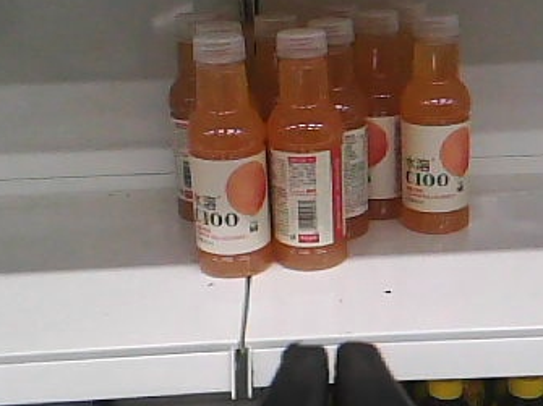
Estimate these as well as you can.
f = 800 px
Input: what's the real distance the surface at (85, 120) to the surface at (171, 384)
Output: 38.6 centimetres
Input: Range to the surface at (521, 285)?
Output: 63.0 centimetres
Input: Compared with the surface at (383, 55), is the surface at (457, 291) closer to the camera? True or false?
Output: true
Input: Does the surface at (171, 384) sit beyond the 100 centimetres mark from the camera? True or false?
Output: false
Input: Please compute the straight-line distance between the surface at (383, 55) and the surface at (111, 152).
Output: 32.3 centimetres
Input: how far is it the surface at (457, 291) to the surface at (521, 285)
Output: 5.3 centimetres
